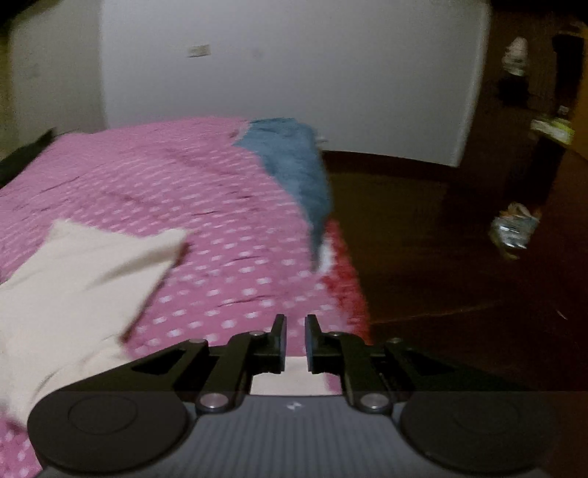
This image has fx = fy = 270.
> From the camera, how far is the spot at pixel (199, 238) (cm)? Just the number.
37.7
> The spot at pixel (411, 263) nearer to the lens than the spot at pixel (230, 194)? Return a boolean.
false
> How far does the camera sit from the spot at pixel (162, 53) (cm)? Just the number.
150.1
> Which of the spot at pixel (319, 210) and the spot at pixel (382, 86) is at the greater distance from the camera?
spot at pixel (382, 86)
